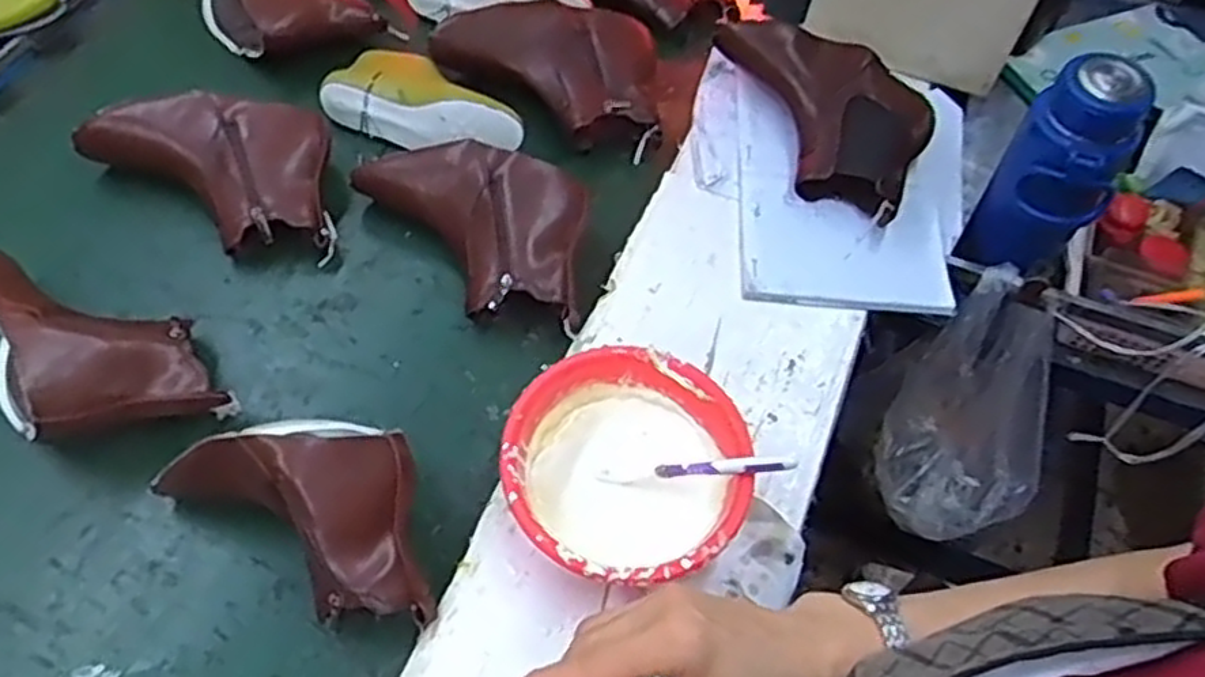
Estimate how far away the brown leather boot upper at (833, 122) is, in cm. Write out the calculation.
Edge pixels: (714, 44), (934, 118)
True span ~ 24.3 cm
Apparent span = sqrt((934 - 714)**2 + (118 - 44)**2) = 232 px
Focal length ~ 880 px
Distance = focal length * true span / apparent span = 880 * 24.3 / 232 = 92.2 cm
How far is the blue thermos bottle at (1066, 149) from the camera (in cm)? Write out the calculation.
Edge pixels: (1121, 56), (1009, 265)
True span ~ 23.5 cm
Apparent span = sqrt((1121 - 1009)**2 + (265 - 56)**2) = 237 px
Distance = focal length * true span / apparent span = 880 * 23.5 / 237 = 87.3 cm
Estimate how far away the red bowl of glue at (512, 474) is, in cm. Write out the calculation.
Edge pixels: (500, 476), (755, 476)
True span ~ 20.2 cm
Apparent span = 755 - 500 = 255 px
Distance = focal length * true span / apparent span = 880 * 20.2 / 255 = 69.7 cm
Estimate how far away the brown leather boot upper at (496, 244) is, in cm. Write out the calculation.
Edge pixels: (354, 188), (586, 189)
True span ~ 22.6 cm
Apparent span = sqrt((586 - 354)**2 + (189 - 188)**2) = 232 px
Distance = focal length * true span / apparent span = 880 * 22.6 / 232 = 85.7 cm
